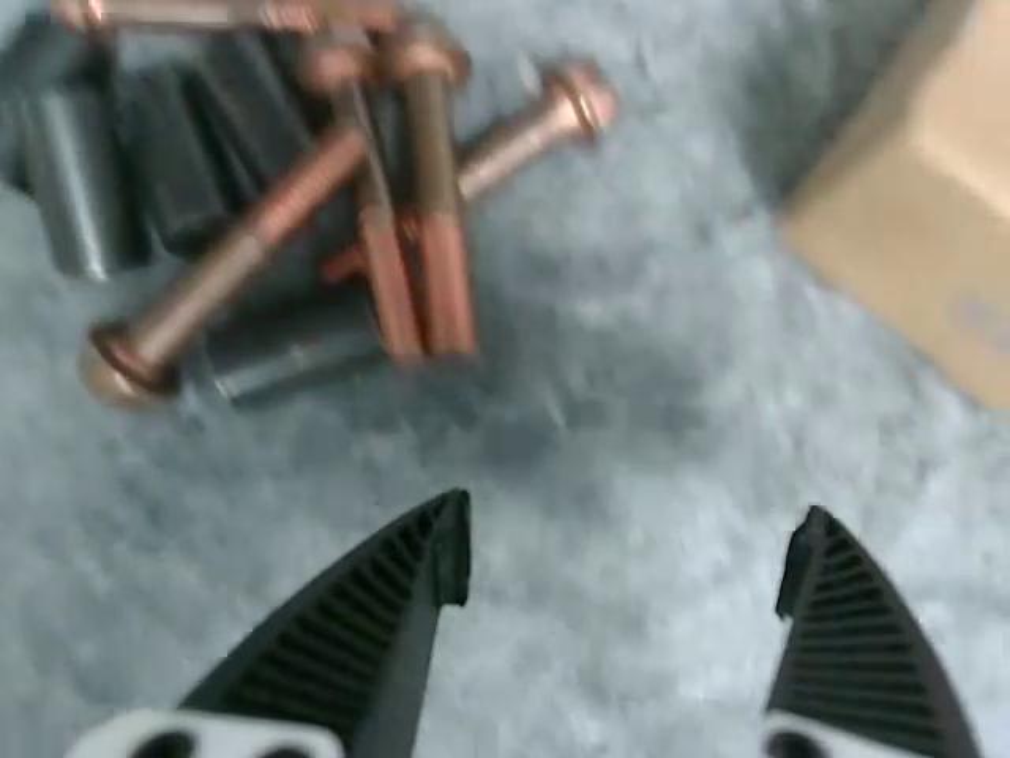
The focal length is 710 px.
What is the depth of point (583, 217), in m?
0.159
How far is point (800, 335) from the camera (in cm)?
15.8
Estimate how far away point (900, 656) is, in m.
0.086
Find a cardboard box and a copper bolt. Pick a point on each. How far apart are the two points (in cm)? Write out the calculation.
Cardboard box: pixel (900, 217), depth ≈ 12.5 cm
Copper bolt: pixel (128, 367), depth ≈ 14.3 cm
Difference in the image plane ≈ 14.8 cm
Depth difference = 14.3 - 12.5 = 1.8 cm
Straight-line distance = sqrt(difference in the image plane^2 + depth difference^2) = sqrt(14.8^2 + 1.8^2) = 14.9 cm
